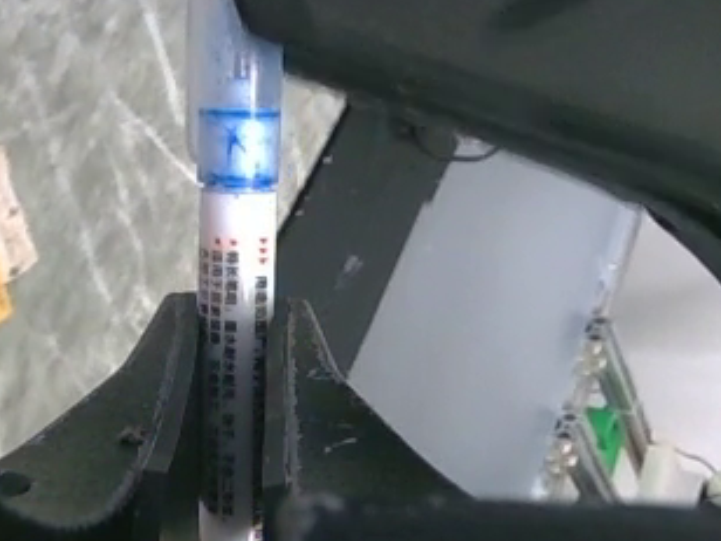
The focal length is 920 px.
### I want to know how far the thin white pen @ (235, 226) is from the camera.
12.7 centimeters.

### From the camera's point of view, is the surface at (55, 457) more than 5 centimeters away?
Yes.

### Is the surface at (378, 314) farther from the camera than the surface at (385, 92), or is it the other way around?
The surface at (378, 314).

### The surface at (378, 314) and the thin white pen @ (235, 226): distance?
51.9 centimeters.

